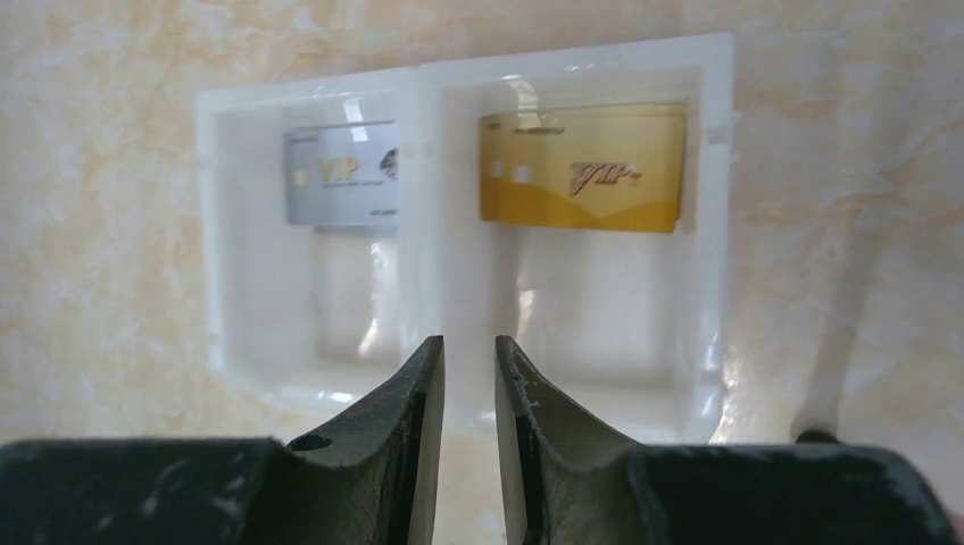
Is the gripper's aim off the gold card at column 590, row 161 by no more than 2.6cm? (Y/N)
N

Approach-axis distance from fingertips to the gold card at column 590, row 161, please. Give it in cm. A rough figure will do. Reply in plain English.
11cm in the pointing direction.

